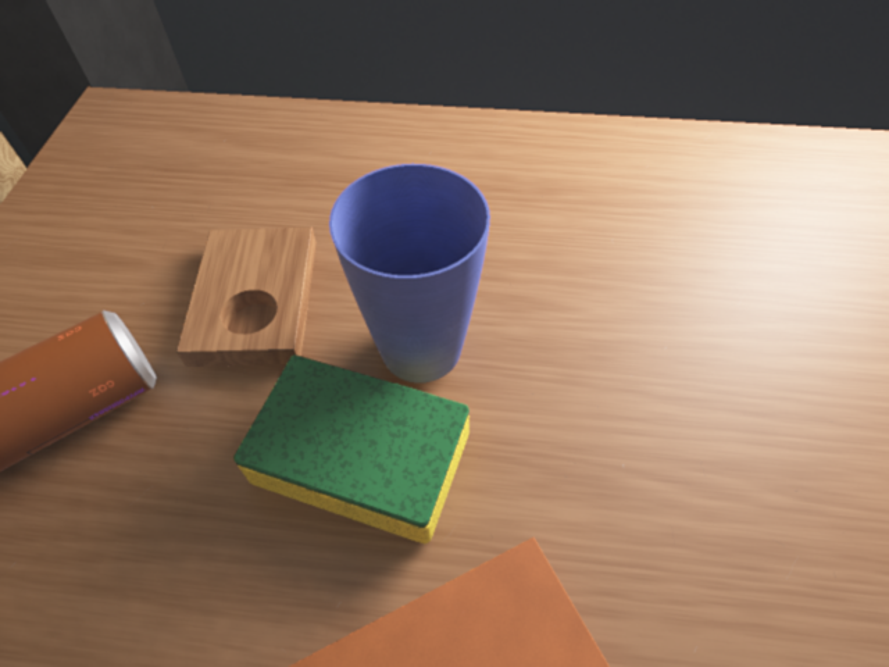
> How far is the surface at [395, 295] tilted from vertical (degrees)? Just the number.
4
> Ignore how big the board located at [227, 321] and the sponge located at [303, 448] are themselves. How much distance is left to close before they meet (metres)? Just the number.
0.015
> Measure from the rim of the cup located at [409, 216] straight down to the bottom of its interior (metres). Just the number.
0.109
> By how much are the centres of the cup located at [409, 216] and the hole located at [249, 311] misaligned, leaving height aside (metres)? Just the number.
0.111
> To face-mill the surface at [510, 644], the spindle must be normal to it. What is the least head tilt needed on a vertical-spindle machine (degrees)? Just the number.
0
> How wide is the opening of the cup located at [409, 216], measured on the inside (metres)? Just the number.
0.076
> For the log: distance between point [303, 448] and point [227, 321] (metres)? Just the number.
0.127
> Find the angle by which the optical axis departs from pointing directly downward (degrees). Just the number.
35
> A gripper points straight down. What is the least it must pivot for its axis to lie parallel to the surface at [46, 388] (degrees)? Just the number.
52
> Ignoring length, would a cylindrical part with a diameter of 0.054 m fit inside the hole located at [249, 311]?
Nope.
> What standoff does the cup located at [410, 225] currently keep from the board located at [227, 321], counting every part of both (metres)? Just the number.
0.048
